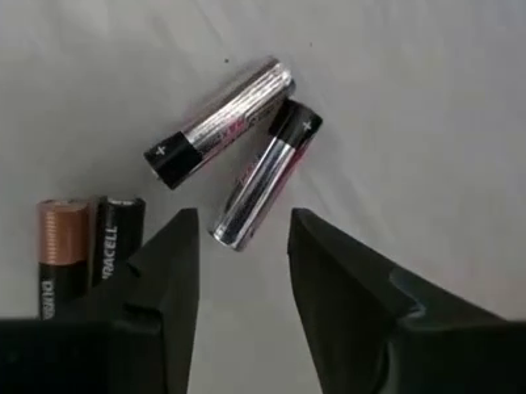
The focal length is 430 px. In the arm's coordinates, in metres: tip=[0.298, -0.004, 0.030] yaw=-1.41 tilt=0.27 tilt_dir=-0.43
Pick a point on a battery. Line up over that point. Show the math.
Battery: pixel (260, 89)
Spot straight below the gripper: (230, 207)
Gap right in the picture ≈ 0.008 m
Gap up in the picture ≈ 0.036 m
Picture right, in the arm's axes = (cos(yaw), sin(yaw)) = (cos(-1.41), sin(-1.41)) = (0.160, -0.987)
Picture up, in the arm's axes = (-sin(yaw), cos(yaw)) = (0.987, 0.160)
Move = gap right × picture right + gap up × picture up = 0.008 × (0.160, -0.987) + 0.036 × (0.987, 0.160) = (0.037, -0.002) m
New position = tip + move = (0.298, -0.004) + (0.037, -0.002) = (0.335, -0.006) m
Length of the move = √(0.037² + (-0.002)²) = 0.037 m
Lined up before the move (within 0.02 m)? 0.037 ≥ 0.02, so no
